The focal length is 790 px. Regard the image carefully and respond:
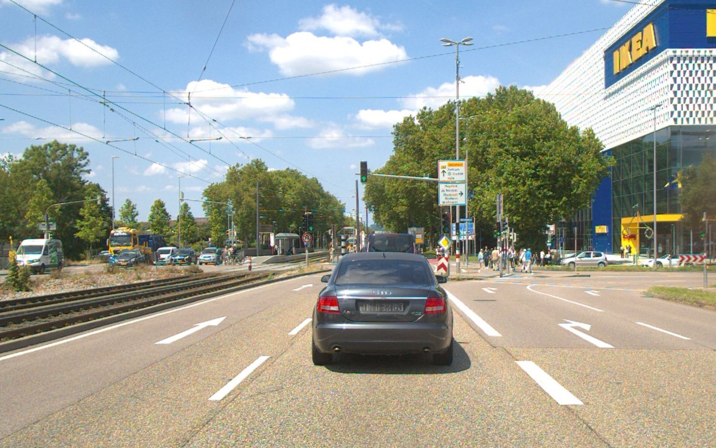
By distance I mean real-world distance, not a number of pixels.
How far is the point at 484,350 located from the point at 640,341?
3164 millimetres

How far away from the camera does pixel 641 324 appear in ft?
51.4

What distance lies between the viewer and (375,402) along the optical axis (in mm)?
7778

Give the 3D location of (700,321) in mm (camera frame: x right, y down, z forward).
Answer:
(7288, 1972, 16291)

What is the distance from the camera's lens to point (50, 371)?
968cm

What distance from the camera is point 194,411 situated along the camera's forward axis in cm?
725

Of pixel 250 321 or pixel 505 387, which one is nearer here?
pixel 505 387

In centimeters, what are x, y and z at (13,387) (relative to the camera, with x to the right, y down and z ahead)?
(-372, 169, 873)

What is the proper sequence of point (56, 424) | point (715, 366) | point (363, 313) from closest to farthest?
point (56, 424) < point (363, 313) < point (715, 366)

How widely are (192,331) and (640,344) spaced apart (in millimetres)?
7795

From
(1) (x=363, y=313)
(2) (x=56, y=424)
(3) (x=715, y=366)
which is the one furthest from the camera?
(3) (x=715, y=366)

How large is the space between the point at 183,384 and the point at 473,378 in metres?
3.31

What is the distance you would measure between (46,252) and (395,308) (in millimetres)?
56330

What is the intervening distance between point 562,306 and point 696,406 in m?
13.2

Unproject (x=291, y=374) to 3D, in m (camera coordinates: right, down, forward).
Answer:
(-0.79, 1.71, 9.41)

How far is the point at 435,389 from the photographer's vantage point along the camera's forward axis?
839 cm

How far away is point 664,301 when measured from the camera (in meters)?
23.3

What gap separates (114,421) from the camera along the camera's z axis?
6.89 m

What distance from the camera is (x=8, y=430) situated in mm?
6631

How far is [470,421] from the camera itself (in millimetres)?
6736

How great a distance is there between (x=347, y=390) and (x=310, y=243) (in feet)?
139

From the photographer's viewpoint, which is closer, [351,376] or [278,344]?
[351,376]

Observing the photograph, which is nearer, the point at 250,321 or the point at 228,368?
the point at 228,368
